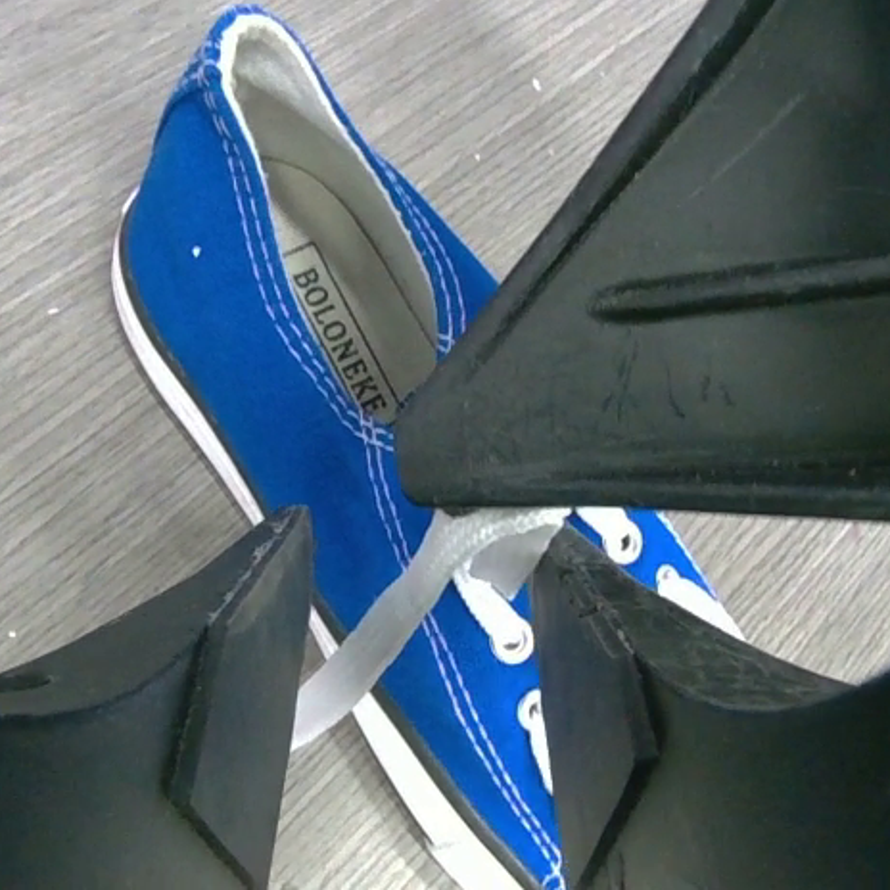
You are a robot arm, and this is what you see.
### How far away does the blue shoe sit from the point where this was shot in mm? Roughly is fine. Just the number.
165

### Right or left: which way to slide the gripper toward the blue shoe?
left

